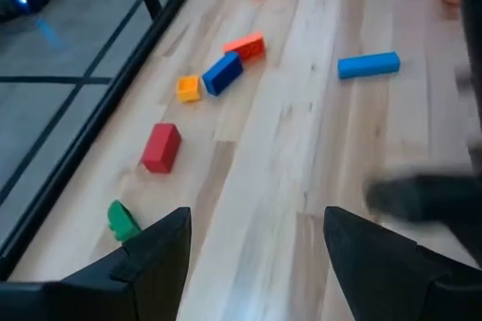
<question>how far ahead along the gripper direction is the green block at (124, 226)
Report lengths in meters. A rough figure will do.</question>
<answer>I'd say 0.20 meters.</answer>
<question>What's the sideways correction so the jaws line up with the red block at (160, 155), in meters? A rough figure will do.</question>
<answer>Close to 0.10 meters left.</answer>
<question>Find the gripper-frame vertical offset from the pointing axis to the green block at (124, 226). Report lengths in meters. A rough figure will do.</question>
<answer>The gripper should go 0.12 meters down.</answer>
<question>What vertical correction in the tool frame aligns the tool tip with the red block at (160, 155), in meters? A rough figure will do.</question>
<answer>Move the gripper 0.06 meters down.</answer>
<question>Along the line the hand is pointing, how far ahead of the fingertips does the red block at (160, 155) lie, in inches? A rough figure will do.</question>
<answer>Roughly 11 inches.</answer>
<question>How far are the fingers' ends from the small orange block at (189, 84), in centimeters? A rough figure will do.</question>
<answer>Close to 38 centimeters.</answer>
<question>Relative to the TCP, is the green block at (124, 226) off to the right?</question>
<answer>no</answer>
